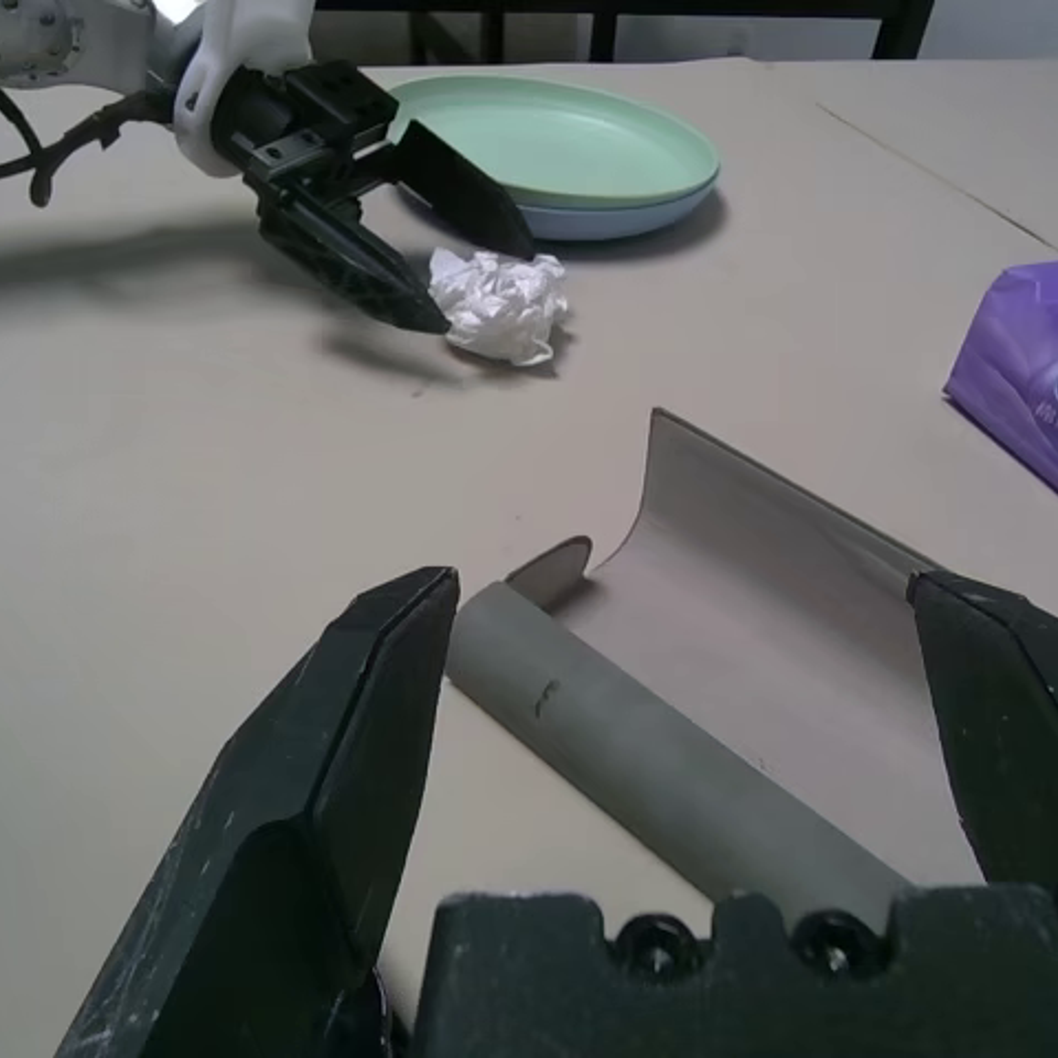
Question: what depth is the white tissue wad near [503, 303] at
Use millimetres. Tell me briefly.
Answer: The estimated depth of the white tissue wad near [503, 303] from the camera is 329 millimetres.

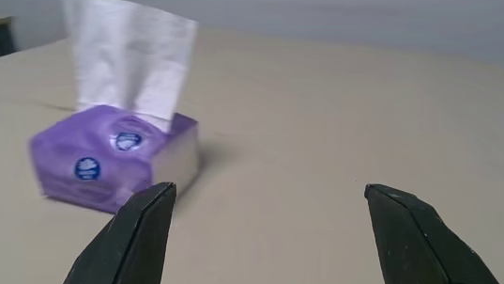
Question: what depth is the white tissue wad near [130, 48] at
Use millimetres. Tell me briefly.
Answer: The estimated depth of the white tissue wad near [130, 48] from the camera is 312 millimetres.

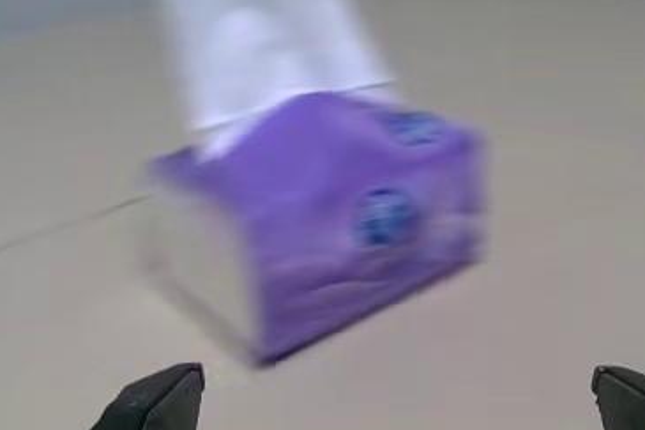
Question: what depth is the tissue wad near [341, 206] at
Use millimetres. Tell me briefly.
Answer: The estimated depth of the tissue wad near [341, 206] from the camera is 253 millimetres.

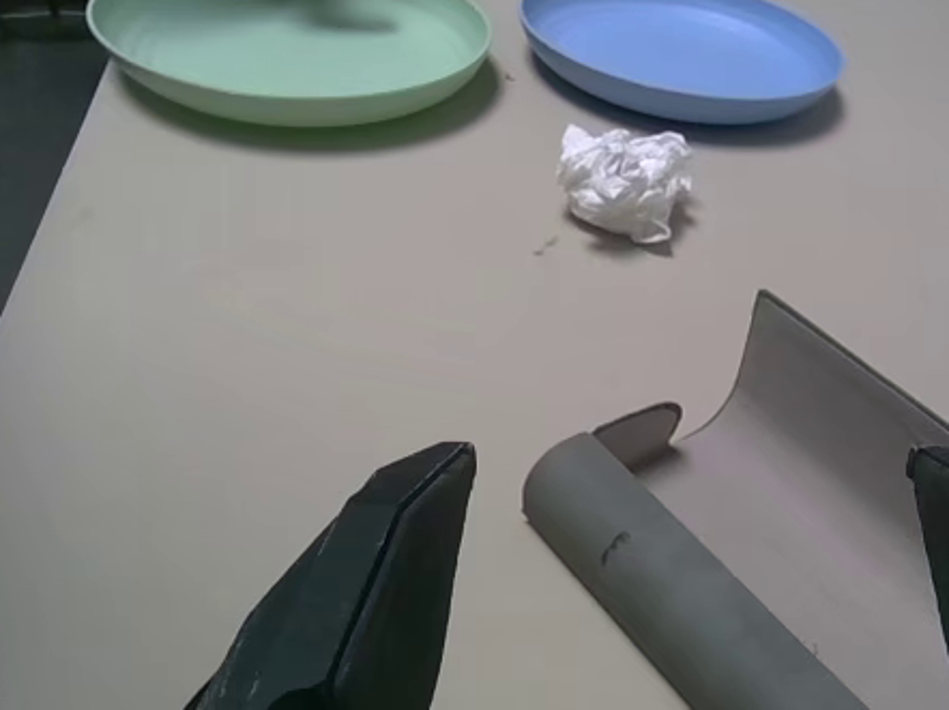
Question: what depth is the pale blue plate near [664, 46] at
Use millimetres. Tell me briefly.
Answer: The estimated depth of the pale blue plate near [664, 46] from the camera is 508 millimetres.

